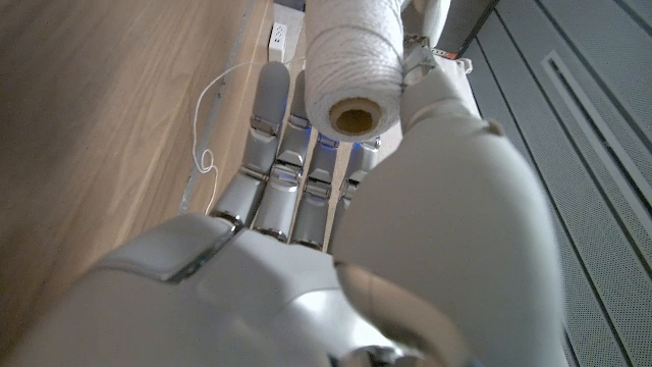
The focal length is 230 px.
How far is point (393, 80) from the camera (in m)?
0.093
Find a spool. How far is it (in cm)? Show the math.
Location: (351, 56)
Edge pixels: (305, 71), (402, 71)
Apparent size = 402 - 305 = 97 px
Actual size: about 4.3 cm
Distance from the camera = focal length * actual size / apparent size = 230 * 4.3 / 97 = 10.2 cm
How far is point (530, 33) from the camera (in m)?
1.301
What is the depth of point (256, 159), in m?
0.107
